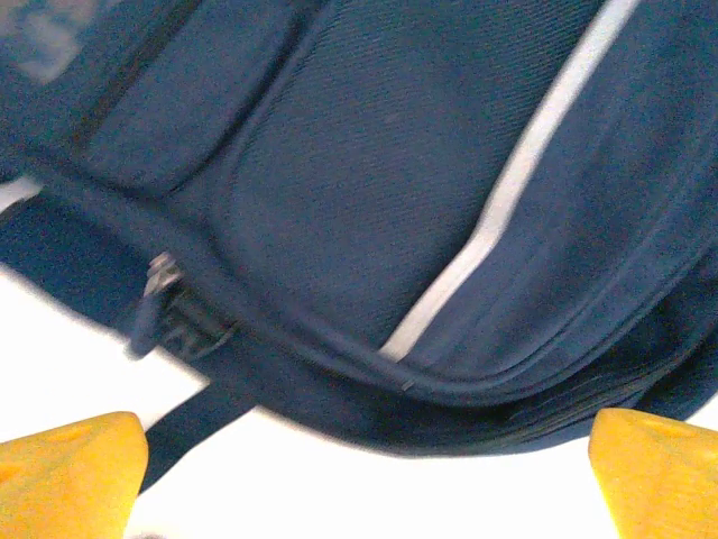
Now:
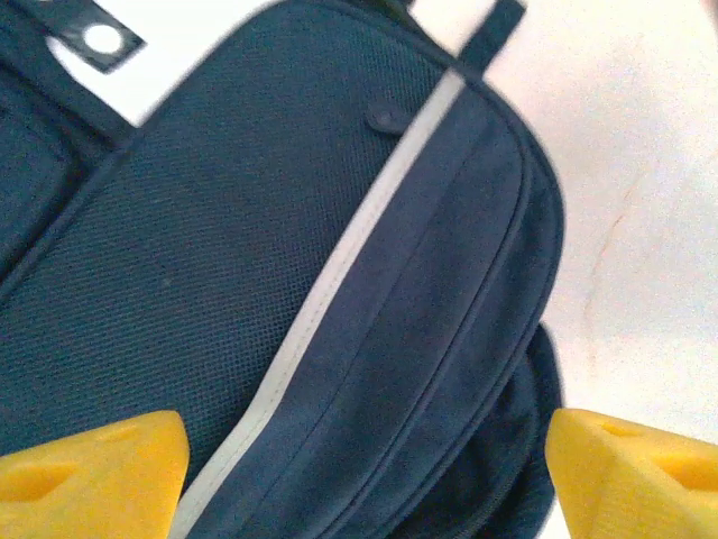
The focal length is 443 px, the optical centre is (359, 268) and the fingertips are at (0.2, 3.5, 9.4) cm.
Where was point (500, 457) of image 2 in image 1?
[695, 314]
